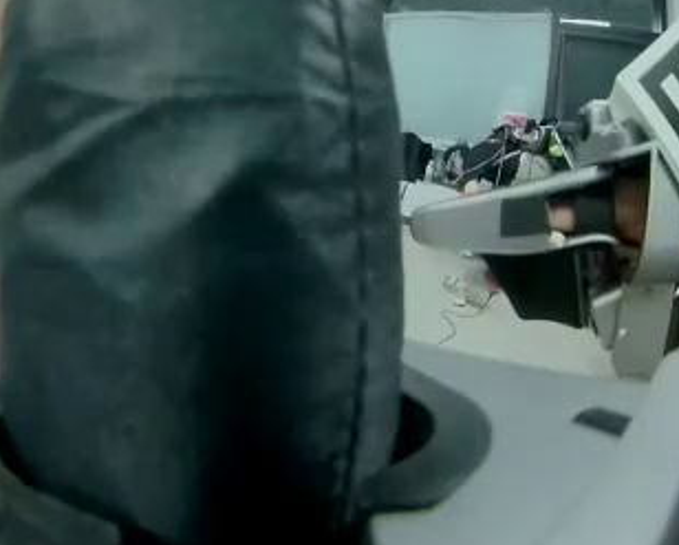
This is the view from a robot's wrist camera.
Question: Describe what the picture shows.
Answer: A large, dark, creased object with a stitched seam fills the left side, with a grey gripper jaw on the right and a cluttered pile of items on a pale floor behind.

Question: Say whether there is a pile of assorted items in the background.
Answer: Yes, assorted items are piled up in the background.

Question: Now determine: the spot at (36, 248) or the spot at (433, 137), which is farther from the camera?
Answer: spot at (433, 137)

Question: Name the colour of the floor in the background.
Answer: The floor is off-white.

Question: Find the distance between the point near (188, 155) and the camera. Use inches. Number only.
Answer: 2.2

